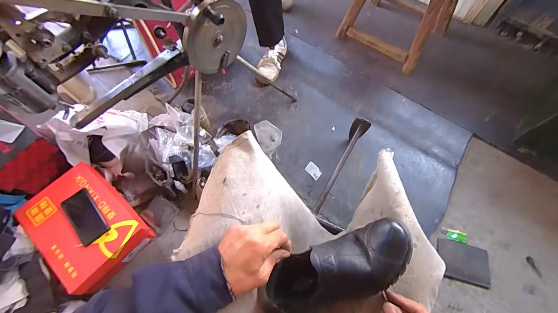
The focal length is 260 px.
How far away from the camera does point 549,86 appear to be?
0.90 m

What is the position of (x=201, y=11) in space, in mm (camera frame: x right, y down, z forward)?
(-150, -282, 498)

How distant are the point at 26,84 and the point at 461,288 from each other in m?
1.09

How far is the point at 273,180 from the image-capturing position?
0.48m

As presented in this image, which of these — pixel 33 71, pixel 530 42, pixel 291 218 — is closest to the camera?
pixel 33 71

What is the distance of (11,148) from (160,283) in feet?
2.11

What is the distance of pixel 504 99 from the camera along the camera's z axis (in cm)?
97.9

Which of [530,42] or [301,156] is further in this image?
[530,42]

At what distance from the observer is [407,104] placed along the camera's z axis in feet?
3.37

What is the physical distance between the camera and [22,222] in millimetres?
648

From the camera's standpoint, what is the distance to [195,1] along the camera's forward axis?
1.638 feet

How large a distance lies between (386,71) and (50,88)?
106.6cm

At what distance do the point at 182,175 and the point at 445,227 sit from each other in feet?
2.79

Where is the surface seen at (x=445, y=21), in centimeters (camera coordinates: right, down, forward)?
(70.5, -57.3, 110.3)

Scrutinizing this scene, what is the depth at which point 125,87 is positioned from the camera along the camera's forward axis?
19.88 inches

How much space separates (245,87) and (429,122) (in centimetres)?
72.2

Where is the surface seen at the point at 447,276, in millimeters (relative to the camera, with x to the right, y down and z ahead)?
(503, 359, 784)

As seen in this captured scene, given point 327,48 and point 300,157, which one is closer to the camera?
point 300,157

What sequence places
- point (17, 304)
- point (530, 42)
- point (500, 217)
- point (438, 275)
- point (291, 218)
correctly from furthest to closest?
point (530, 42) > point (500, 217) > point (17, 304) > point (291, 218) > point (438, 275)

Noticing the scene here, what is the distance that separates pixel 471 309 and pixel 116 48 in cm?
157.1

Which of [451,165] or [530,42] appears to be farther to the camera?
[530,42]

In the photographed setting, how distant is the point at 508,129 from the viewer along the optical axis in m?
0.97

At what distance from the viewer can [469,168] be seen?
3.077 feet
